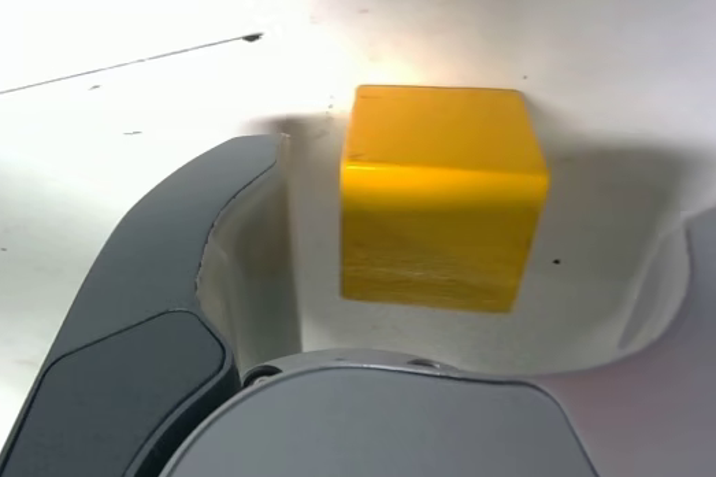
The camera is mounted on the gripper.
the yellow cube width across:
4.1 cm.
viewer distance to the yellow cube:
11.0 cm.
